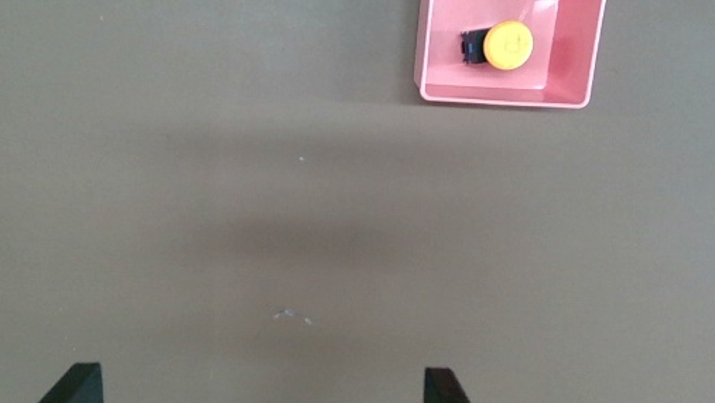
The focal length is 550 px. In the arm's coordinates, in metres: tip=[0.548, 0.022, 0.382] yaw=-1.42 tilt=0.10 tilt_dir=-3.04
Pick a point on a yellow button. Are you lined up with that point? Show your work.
Yellow button: at (506, 44)
Where the gripper would land: (291, 159)
Offset right in the picture ≈ 0.176 m
Offset up in the picture ≈ 0.107 m
Picture right, in the arm's axes = (cos(yaw), sin(yaw)) = (cos(-1.42), sin(-1.42)) = (0.150, -0.989)
Picture up, in the arm's axes = (-sin(yaw), cos(yaw)) = (0.989, 0.150)
Move = offset right · picture right + offset up · picture up = 0.176 · (0.150, -0.989) + 0.107 · (0.989, 0.150) = (0.132, -0.158) m
New position = tip + move = (0.548, 0.022) + (0.132, -0.158) = (0.680, -0.136) m
Length of the move = √(0.132² + (-0.158)²) = 0.206 m
Lined up (within 0.02 m)? 0.206 ≥ 0.02, so no
